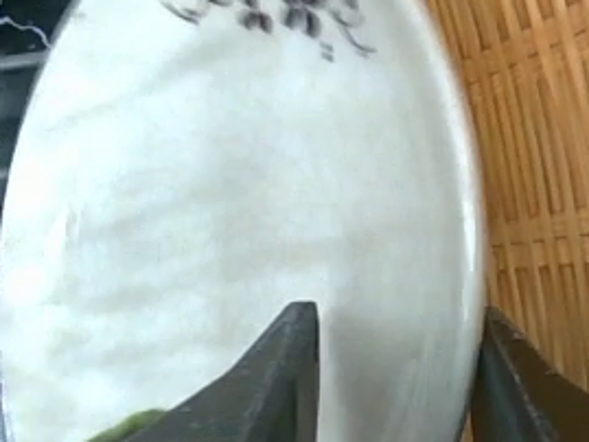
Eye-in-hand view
Relative to the camera, the surface at <322, 110> sits at a depth of 16.2 cm.
The camera is separated from the surface at <104, 254> by 20.2 cm.
The surface at <355, 344> is at a depth of 15.5 cm.
For the surface at <572, 276> versus the surface at <255, 99>, the deeper object is the surface at <255, 99>.
Relative to the camera, the surface at <583, 167> sits at a depth of 13.7 cm.
In camera coordinates, the surface at <27, 44> has a depth of 27.5 cm.
